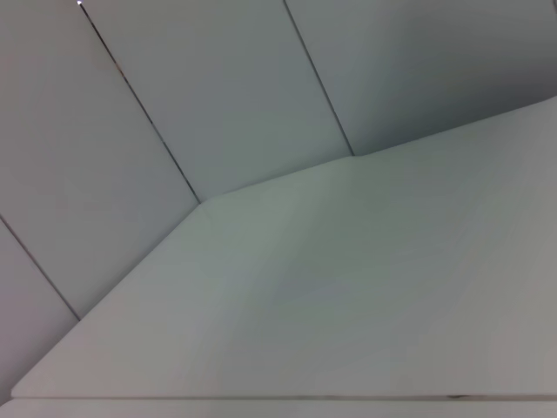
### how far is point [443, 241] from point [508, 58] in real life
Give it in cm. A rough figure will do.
38

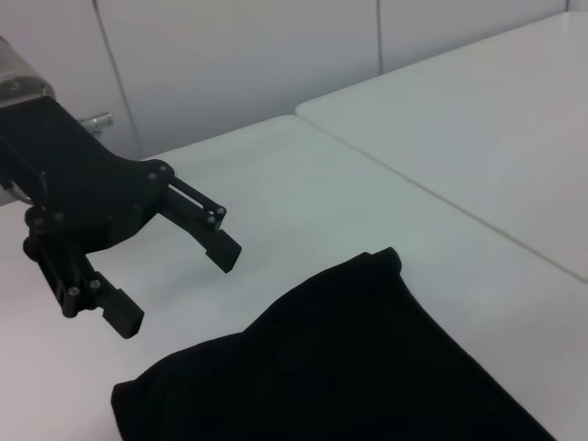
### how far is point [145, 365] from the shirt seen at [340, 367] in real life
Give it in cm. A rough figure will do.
15

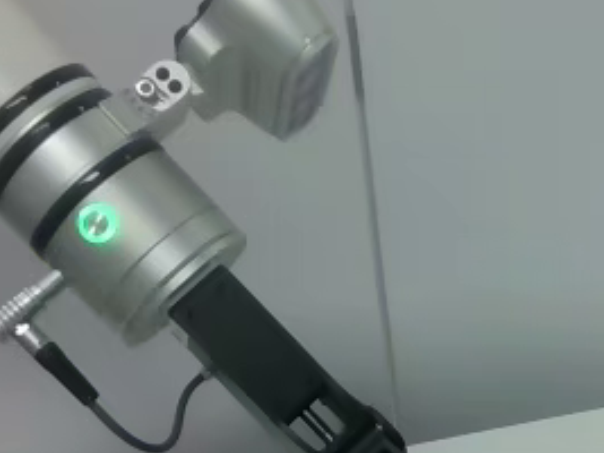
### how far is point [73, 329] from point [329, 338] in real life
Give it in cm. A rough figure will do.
14

